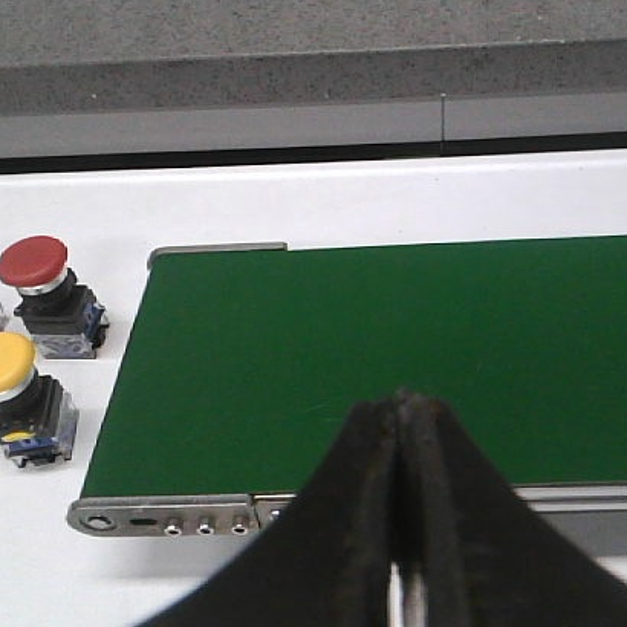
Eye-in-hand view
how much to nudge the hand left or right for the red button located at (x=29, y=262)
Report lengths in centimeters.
left by 19.5 centimeters

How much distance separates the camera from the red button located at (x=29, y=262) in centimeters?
41.8 centimeters

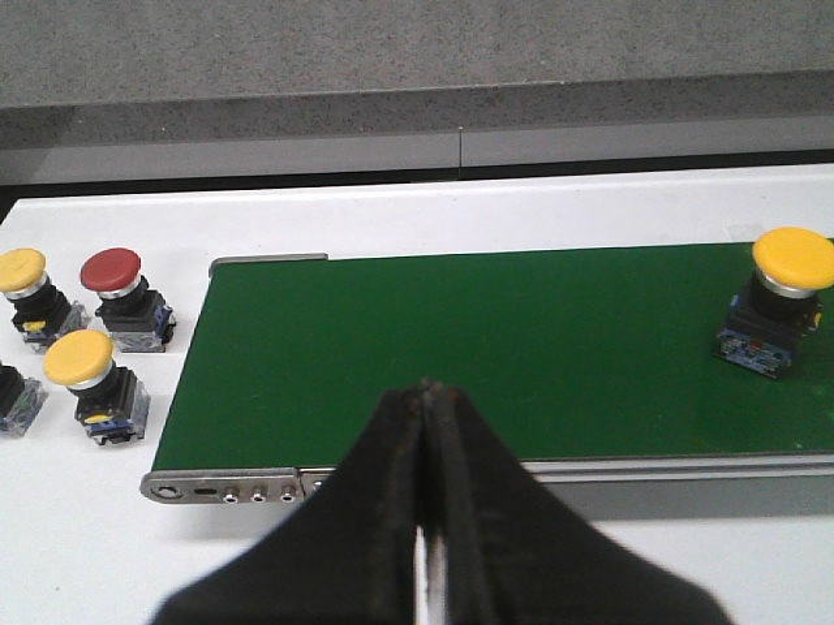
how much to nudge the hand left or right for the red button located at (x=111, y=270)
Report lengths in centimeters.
left by 19.3 centimeters

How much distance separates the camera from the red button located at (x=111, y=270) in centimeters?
41.7 centimeters

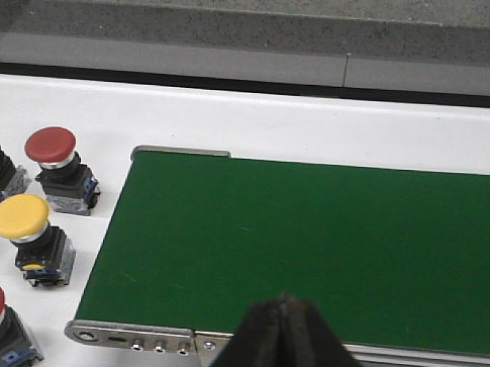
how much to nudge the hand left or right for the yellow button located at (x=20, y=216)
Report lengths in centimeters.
left by 17.4 centimeters

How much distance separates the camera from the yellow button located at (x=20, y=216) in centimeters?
34.8 centimeters

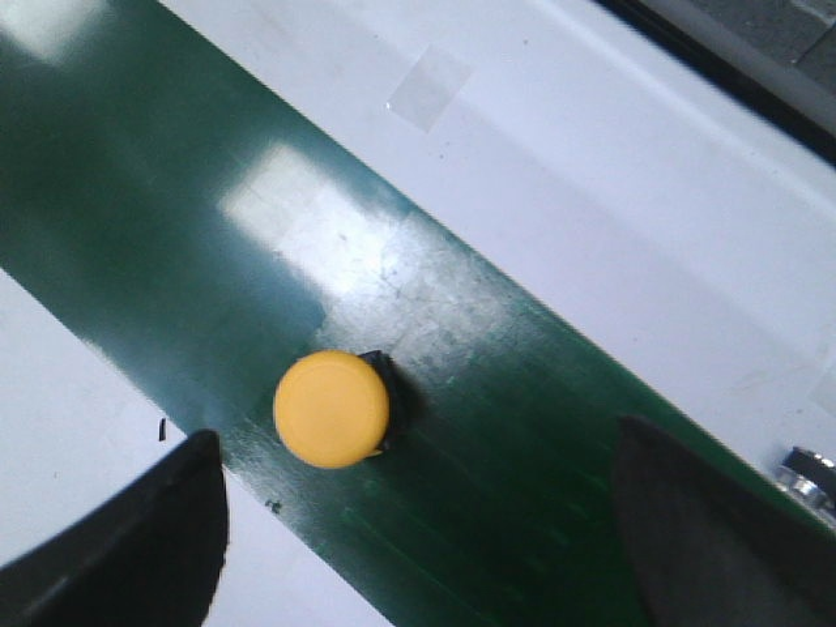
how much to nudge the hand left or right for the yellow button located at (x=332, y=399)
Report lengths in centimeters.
left by 2.6 centimeters

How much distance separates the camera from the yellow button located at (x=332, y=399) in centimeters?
18.4 centimeters

